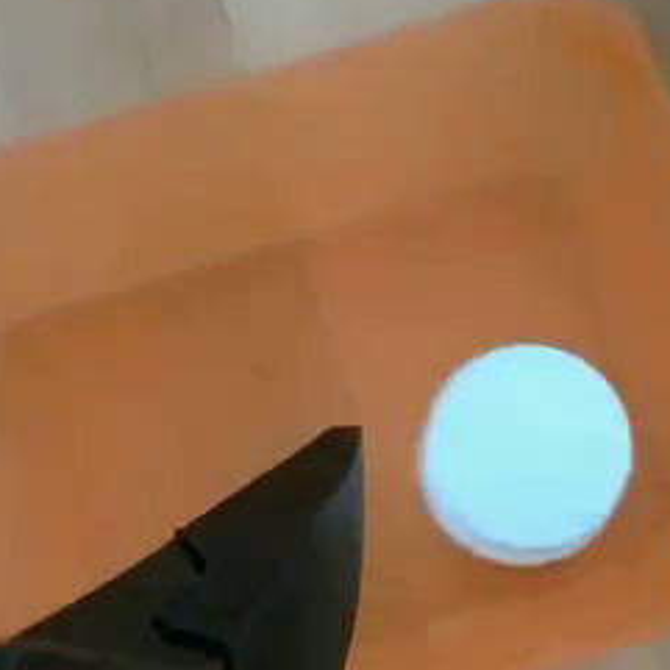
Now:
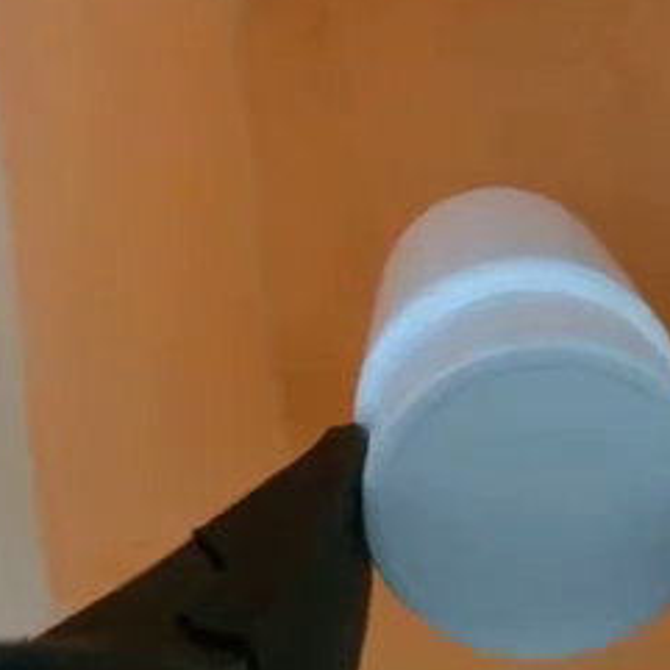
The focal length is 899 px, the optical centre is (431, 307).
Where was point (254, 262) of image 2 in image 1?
[7, 558]
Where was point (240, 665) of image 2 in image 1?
on the gripper
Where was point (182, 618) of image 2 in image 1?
on the gripper
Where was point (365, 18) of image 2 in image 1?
[80, 366]
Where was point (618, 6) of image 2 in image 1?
[253, 331]
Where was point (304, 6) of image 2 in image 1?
[36, 365]
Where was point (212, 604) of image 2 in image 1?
on the gripper
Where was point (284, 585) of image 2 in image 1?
on the gripper
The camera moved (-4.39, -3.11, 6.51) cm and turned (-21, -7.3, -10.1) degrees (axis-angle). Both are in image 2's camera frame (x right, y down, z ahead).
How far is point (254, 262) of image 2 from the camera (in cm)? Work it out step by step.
Match in image 1: (7, 558)
Lens distortion: small
Without the rotation = (7, 558) rotated by (21, 7.3, 10.1) degrees = (140, 156)
Shift in x = 140 − 254 = -114 px
Pixels from centre = 140 − 431 = -291 px
Depth = (focal length × move right − pixels from centre × move ahead) / shift = (899 × (-4.39) − (-291) × 6.51) / (-114) = (-3946.61 − (-1894.41)) / (-114) = -2052.2 / (-114) = 18.0 cm
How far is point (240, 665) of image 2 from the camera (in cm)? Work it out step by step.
Match in image 1: it moves with the camera, so can't triangulate
Depth by eye ≈ 5.6 cm
